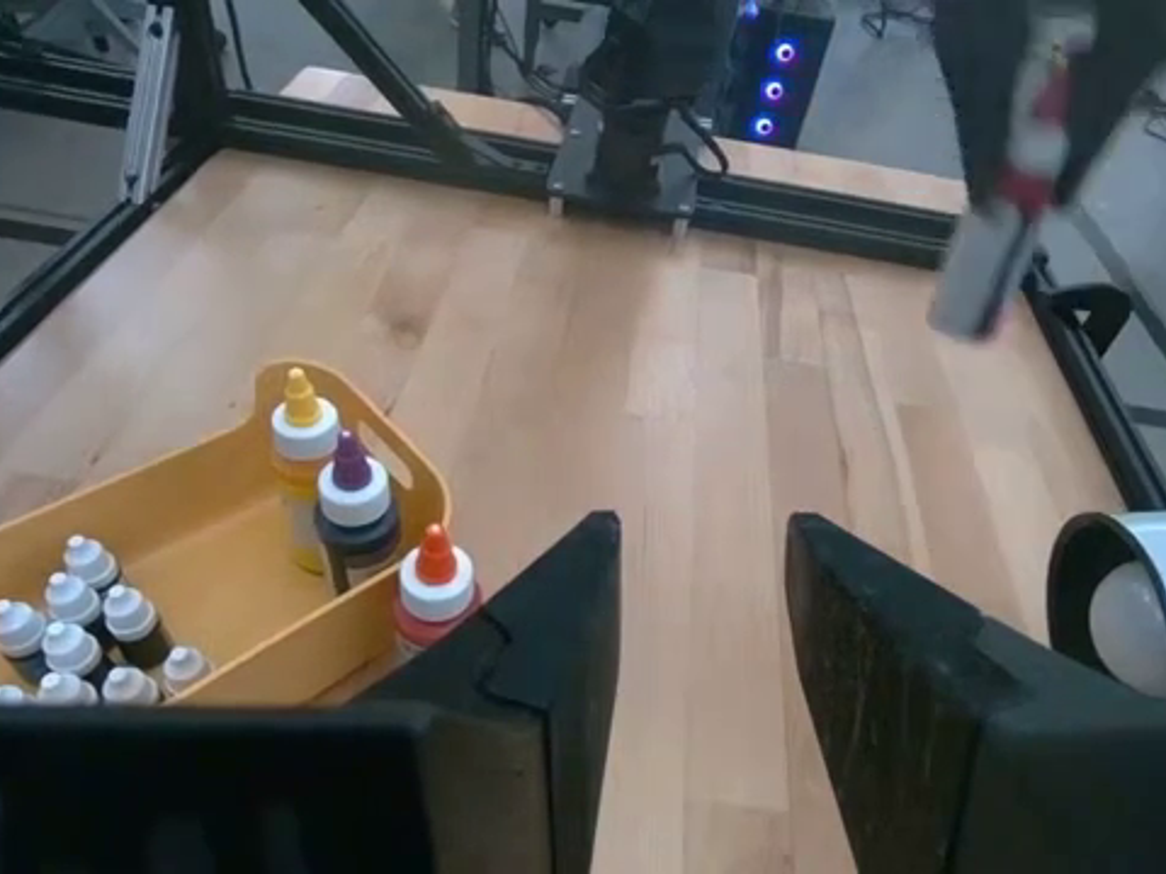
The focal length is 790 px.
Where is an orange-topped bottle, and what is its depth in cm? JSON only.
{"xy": [438, 593], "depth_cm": 29.0}
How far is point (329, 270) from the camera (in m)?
0.575
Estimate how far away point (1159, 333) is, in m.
2.327
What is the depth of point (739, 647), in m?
0.397
